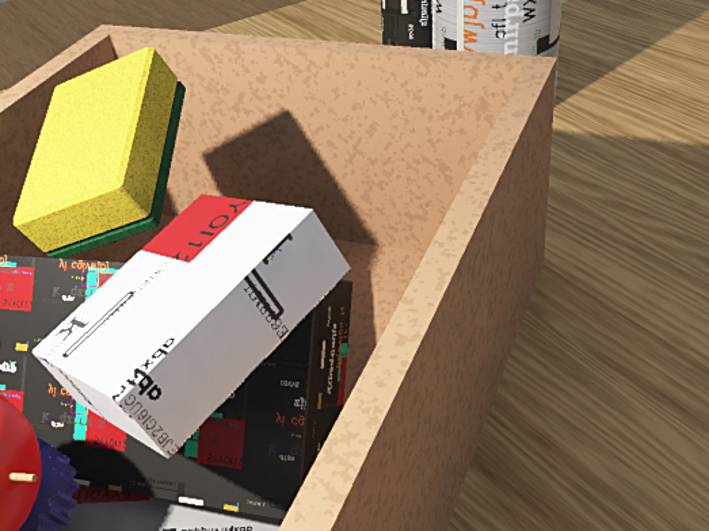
> Would you say the box at column 193, row 316 sits under 17 centimetres away from the camera? Reply YES or NO.
NO
> Would you say the point at column 326, row 102 sits under 85 centimetres away from the camera? Reply YES or NO.
YES
> Would you say the sponge at column 103, row 156 sits under 30 centimetres away from the camera? Reply YES or NO.
NO
> Would you say the point at column 54, row 325 sits under 52 centimetres away from the camera? Reply YES or NO.
YES
> Would you say the point at column 119, row 255 sits under 100 centimetres away from the camera? Reply YES or NO.
YES
